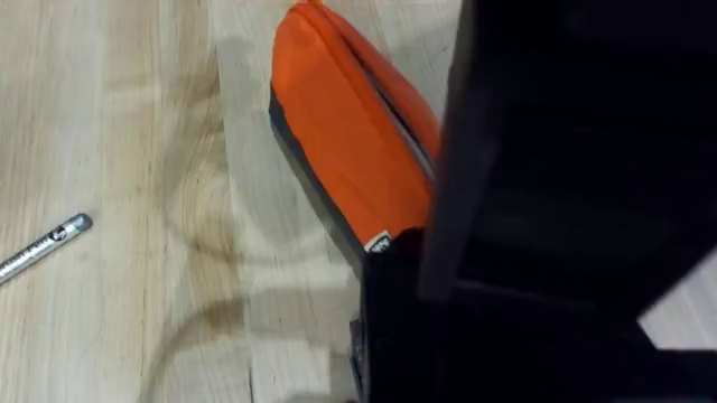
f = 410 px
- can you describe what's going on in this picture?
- a fabric pouch with a zip is lying on a light wooden surface, with a slim silver pen or pencil off to the left. a big dark shape, probably part of the gripper, blocks much of the right side. there are some soft shadows on the wood too.
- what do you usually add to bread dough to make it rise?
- yeast
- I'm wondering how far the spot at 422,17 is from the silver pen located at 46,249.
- Measured in 3D, the distance from the silver pen located at 46,249 to the spot at 422,17 is 32.9 centimeters.
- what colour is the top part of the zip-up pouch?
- it's bright orange.
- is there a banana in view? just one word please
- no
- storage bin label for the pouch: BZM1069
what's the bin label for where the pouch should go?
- BZM1069
